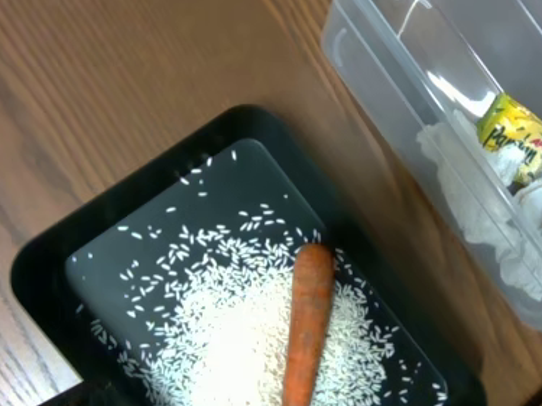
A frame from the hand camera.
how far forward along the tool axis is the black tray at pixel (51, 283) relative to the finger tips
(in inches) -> 7.1 in
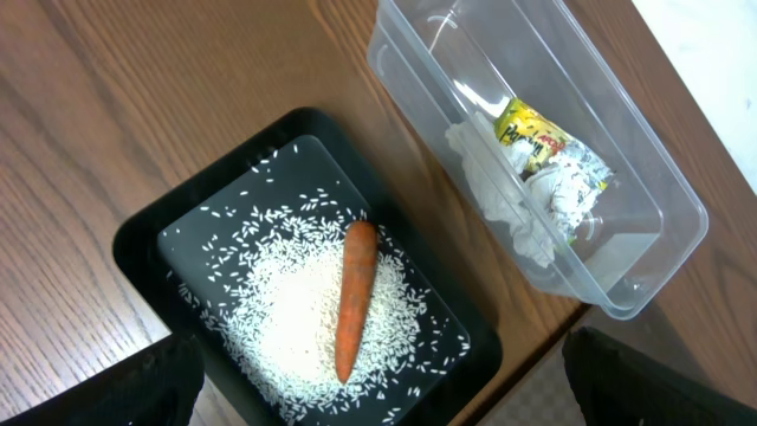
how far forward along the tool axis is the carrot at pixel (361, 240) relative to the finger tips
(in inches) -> 7.9 in
